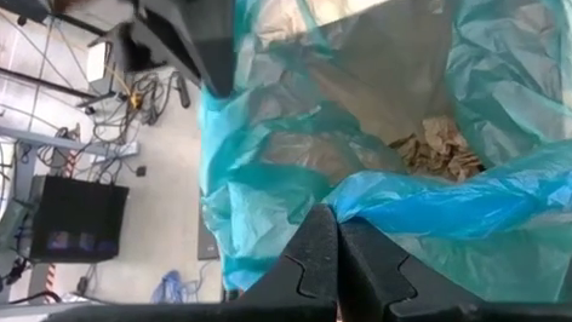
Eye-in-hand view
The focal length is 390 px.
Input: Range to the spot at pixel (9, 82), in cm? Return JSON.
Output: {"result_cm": 272.0}
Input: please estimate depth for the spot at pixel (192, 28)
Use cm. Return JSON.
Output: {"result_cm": 22.7}
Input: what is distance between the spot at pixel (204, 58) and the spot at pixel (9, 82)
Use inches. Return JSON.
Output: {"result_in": 123.4}
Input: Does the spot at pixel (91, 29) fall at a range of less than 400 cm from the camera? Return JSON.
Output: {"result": true}
